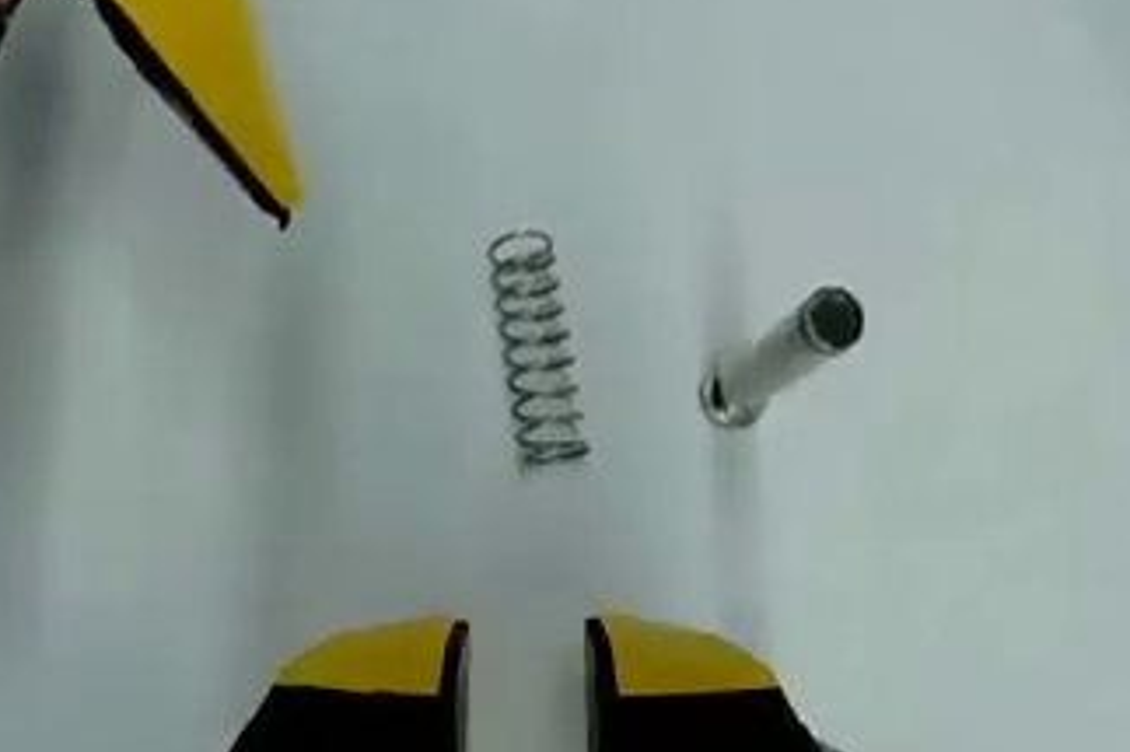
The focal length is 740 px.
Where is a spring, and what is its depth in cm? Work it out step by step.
Pixel: (523, 257)
Endpoints: (515, 233), (555, 464)
Size in pixels = √((555 − 515)² + (464 − 233)²) = 234 px
Physical size ≈ 5.6 cm
Distance from the camera = focal length × physical size ÷ size in pixels = 740 × 5.6 ÷ 234 = 17.7 cm
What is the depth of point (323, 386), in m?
0.17
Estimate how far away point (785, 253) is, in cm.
18.2
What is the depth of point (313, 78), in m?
0.20
